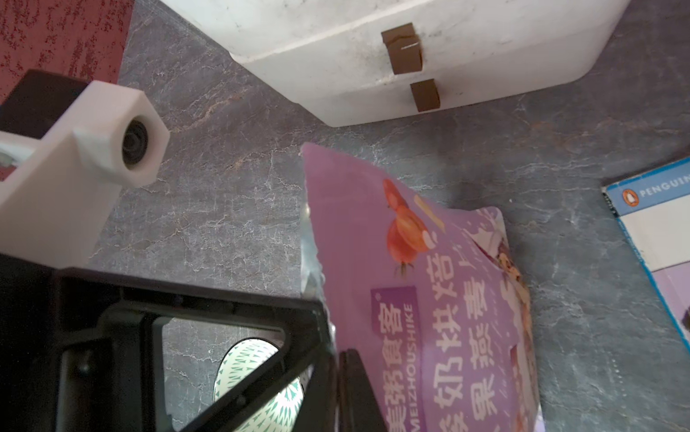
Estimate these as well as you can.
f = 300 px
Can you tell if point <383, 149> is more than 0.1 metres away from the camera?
Yes.
